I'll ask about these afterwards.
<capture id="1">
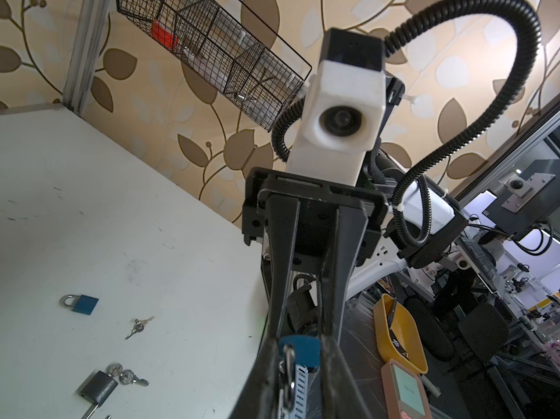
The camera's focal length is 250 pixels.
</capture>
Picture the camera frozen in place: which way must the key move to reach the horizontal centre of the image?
Right
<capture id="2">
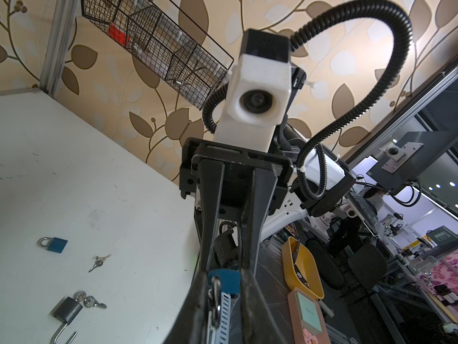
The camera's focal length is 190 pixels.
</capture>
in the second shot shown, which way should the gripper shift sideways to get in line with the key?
Left
